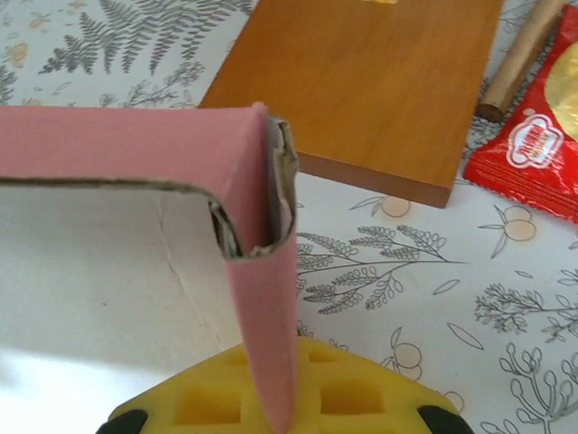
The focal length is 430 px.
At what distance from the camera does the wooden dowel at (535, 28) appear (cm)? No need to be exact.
Close to 19 centimetres.
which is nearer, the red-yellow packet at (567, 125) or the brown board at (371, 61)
The red-yellow packet is closest.
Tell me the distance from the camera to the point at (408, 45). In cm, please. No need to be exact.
Estimated at 19 centimetres.
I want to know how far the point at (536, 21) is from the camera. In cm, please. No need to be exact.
The point at (536, 21) sits about 19 centimetres away.
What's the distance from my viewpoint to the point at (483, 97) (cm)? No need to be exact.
Maybe 18 centimetres.
